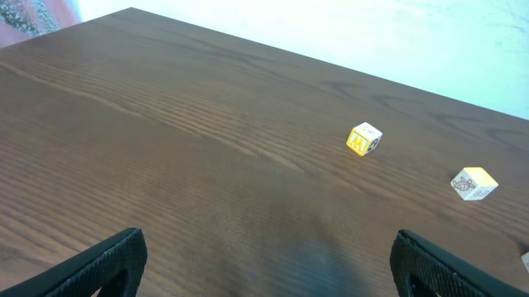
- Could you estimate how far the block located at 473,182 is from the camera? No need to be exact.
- 32 centimeters
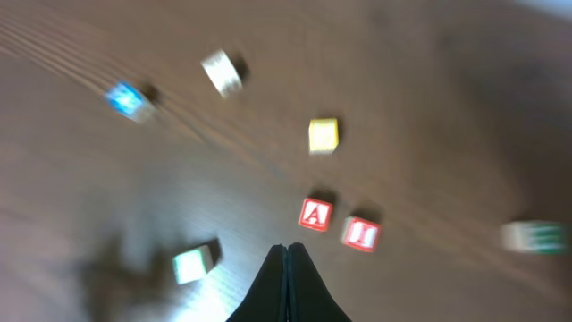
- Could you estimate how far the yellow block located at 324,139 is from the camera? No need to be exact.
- 33 centimeters
